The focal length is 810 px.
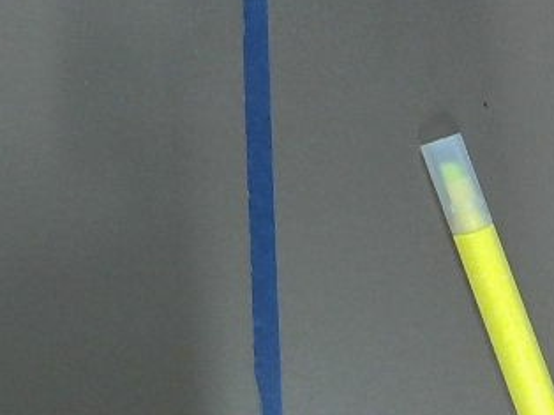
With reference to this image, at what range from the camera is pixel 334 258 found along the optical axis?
1.059 ft

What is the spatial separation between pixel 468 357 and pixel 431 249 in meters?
0.043

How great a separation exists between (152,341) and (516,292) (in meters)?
0.140

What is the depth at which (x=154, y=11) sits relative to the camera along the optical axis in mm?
315

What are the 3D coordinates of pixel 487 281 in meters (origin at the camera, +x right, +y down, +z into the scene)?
(0.078, 0.027, 0.317)

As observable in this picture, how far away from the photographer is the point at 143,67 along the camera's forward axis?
1.039 ft

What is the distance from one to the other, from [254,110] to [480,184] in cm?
9.1

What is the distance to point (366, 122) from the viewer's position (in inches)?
12.56

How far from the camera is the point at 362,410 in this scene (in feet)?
1.074

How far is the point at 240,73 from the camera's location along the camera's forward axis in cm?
31.7

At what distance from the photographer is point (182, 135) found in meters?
0.319

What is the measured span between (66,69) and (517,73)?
17.6cm

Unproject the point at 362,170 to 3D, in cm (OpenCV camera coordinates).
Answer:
(3.3, -1.5, 32.0)

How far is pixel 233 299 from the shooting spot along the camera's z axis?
324mm

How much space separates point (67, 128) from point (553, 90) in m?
0.188

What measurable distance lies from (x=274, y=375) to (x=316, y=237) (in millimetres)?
56

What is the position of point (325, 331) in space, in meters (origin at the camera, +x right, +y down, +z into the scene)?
(0.018, 0.047, 0.325)

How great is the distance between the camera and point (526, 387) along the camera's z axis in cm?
32.0
